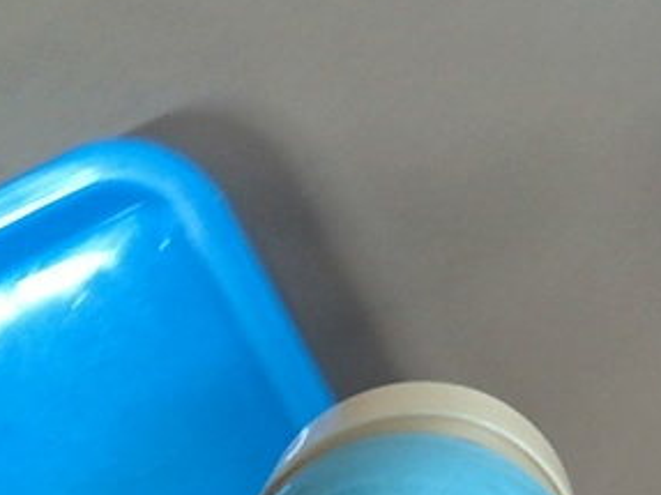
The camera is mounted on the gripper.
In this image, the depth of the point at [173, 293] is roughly 32.4 centimeters.
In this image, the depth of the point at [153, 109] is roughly 31.4 centimeters.
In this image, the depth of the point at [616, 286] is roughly 30.0 centimeters.
